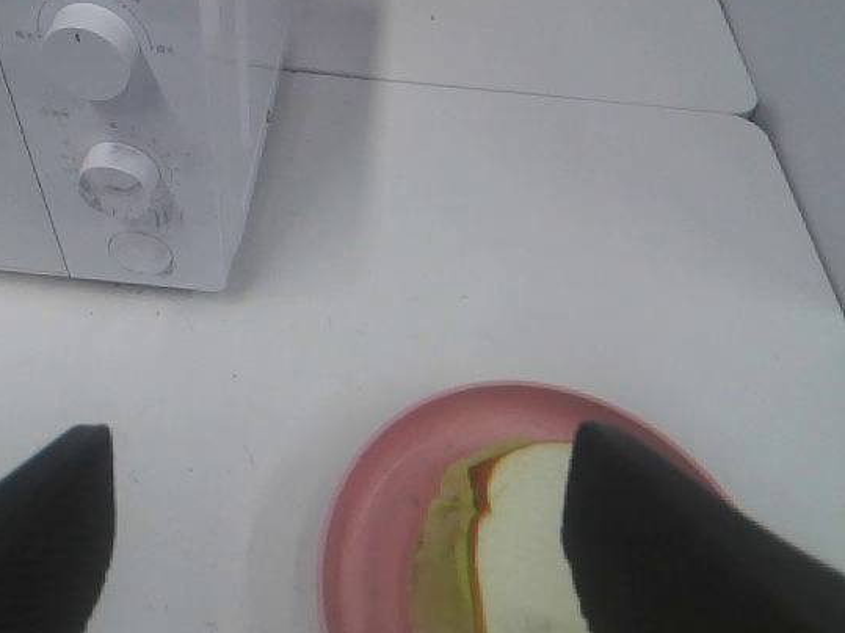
If you had to point to where the dial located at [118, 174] isn't, would you point left or right of centre?
[a] right
[b] left
[a]
Scanning the camera image from right to left, does the dial show up later than the gripper?
[a] no
[b] yes
[b]
